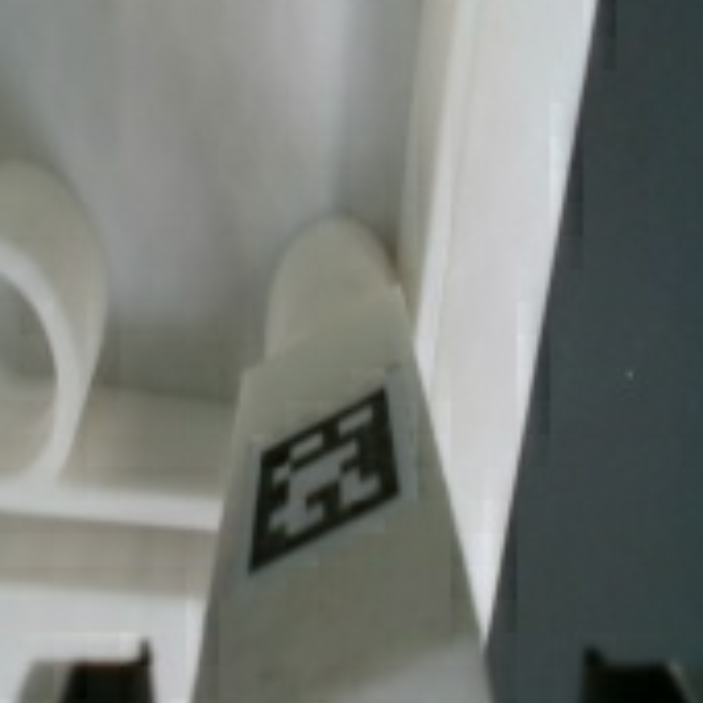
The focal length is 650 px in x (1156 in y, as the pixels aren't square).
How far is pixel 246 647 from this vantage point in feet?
0.257

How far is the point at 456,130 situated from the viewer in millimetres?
124

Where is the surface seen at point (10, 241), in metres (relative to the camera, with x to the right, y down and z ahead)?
(-0.067, -0.012, 0.126)

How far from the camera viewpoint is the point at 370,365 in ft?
0.365

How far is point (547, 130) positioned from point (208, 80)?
2.83 inches

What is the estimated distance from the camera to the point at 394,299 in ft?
0.406

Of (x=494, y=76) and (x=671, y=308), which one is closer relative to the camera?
(x=494, y=76)

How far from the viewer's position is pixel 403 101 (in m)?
0.150

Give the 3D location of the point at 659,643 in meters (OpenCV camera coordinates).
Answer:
(0.092, 0.049, 0.200)

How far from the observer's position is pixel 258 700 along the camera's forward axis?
0.072 metres

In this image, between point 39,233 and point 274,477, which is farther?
point 39,233

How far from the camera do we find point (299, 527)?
89 mm

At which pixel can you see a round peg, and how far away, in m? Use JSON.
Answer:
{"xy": [14, 320], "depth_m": 0.149}

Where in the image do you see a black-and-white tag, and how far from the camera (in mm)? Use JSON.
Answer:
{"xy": [345, 485], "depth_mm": 92}

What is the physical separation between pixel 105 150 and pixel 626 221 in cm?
12.5

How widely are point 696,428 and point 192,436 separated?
0.135 meters

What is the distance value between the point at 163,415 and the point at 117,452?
0.013 meters

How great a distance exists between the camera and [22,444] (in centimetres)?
13.7

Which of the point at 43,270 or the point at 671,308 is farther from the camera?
the point at 671,308
